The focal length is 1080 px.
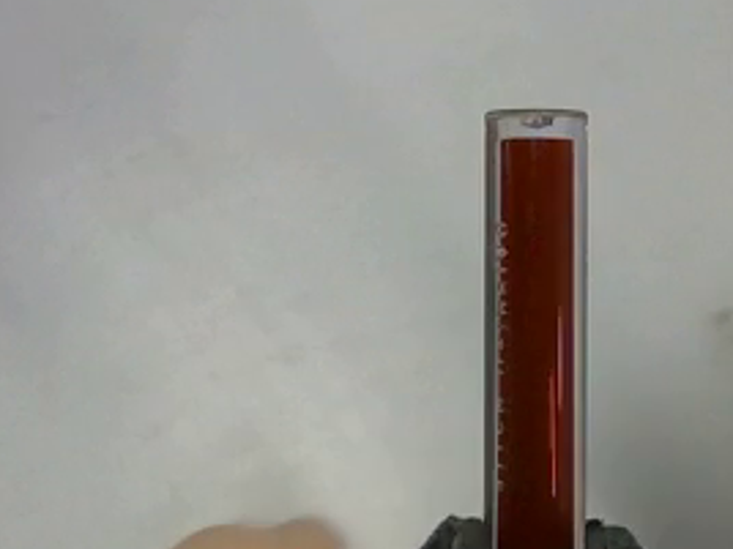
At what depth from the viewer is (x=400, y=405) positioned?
37.0 centimetres

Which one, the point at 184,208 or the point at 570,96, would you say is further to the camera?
the point at 570,96

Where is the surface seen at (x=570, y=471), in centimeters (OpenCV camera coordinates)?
(2.5, 2.4, 12.8)

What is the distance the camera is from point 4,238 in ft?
1.21

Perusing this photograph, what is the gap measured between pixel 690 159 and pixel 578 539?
1.011 ft

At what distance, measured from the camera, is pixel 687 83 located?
417mm

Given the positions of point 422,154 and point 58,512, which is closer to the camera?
point 58,512

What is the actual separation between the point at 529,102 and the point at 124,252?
0.15 m

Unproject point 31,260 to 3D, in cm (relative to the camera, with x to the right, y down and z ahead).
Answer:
(-10.6, -0.3, 36.8)

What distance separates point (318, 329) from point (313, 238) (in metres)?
0.03

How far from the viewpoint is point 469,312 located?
38.2cm

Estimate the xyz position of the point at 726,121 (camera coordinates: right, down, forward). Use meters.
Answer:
(0.141, -0.061, 0.415)

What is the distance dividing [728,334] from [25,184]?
0.25 meters

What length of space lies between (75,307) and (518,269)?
0.858 ft

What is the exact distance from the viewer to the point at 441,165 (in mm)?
395

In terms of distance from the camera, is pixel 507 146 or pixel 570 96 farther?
pixel 570 96

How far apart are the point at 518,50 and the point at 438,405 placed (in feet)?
0.46

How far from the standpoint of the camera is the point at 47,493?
35.0 cm

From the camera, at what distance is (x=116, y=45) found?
39.1cm

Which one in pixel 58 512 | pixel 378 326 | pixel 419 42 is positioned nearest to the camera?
pixel 58 512

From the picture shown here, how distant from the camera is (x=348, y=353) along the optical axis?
0.37 m

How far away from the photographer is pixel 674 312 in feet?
1.28

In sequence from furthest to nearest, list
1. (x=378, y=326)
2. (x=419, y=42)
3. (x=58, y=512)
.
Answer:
(x=419, y=42)
(x=378, y=326)
(x=58, y=512)
